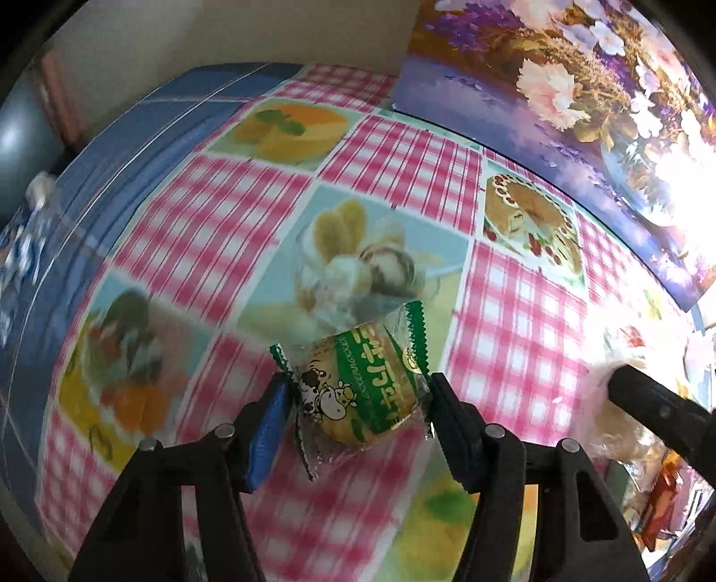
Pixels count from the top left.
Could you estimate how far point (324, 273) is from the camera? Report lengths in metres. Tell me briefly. Point (324, 273) appears at a camera distance of 0.159 m.
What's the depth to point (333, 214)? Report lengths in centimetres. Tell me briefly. The estimated depth of point (333, 214) from the camera is 17.6 cm.
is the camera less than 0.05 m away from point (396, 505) No
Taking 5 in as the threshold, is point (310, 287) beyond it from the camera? Yes
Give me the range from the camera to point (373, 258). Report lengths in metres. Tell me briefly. From the lens, point (373, 258) is about 0.166 m away.
